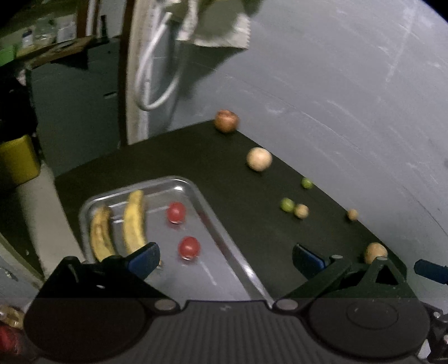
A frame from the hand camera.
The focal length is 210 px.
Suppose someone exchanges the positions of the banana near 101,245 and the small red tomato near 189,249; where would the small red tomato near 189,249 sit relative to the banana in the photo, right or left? left
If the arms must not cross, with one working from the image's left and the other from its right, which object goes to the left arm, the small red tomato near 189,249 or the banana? the banana
